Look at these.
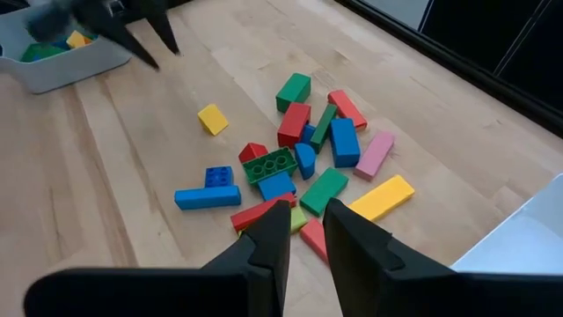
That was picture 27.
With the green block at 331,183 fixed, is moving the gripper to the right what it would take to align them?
yep
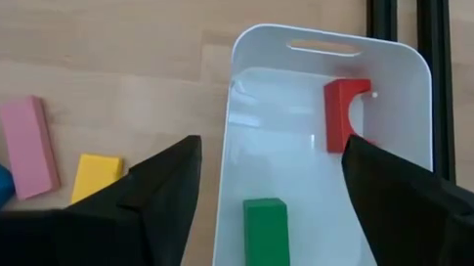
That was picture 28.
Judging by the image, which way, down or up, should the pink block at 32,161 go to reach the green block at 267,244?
down
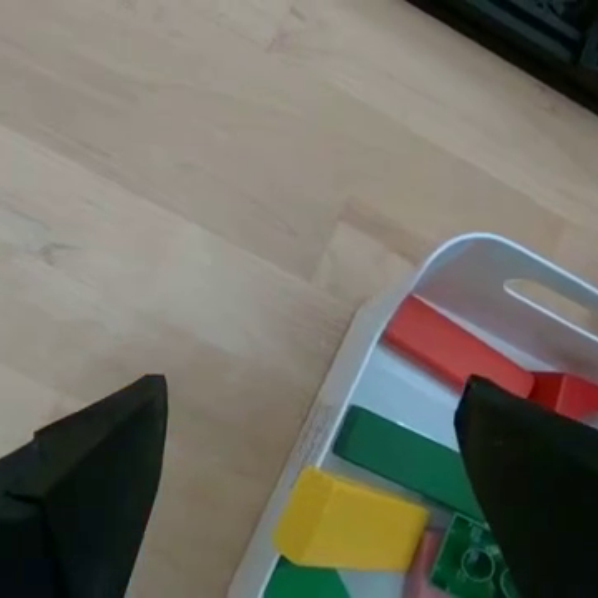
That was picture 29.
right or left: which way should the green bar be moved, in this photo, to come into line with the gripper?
left
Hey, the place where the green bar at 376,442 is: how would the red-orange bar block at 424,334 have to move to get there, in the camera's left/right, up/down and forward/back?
left 2.2 centimeters; down 4.8 centimeters; back 0.3 centimeters
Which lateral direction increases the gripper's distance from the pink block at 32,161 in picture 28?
right
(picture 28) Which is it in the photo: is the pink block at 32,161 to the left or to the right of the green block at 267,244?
left
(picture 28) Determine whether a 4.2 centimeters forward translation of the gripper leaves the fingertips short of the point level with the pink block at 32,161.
yep
